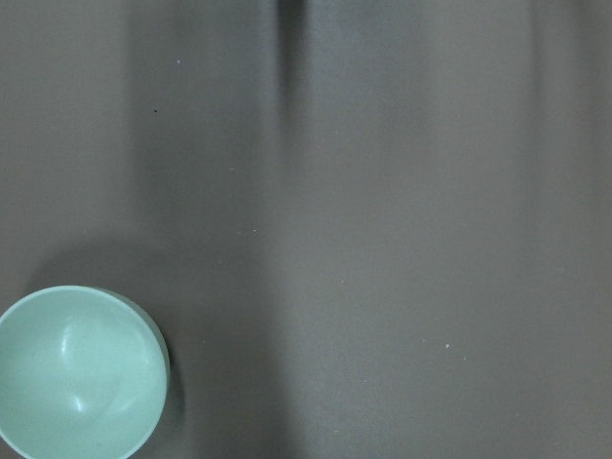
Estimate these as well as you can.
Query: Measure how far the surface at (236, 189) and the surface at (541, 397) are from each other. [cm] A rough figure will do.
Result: Around 30 centimeters, point to point.
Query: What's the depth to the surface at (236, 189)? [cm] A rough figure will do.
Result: Its depth is about 36 centimeters.
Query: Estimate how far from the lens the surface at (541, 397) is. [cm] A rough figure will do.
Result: Around 36 centimeters.
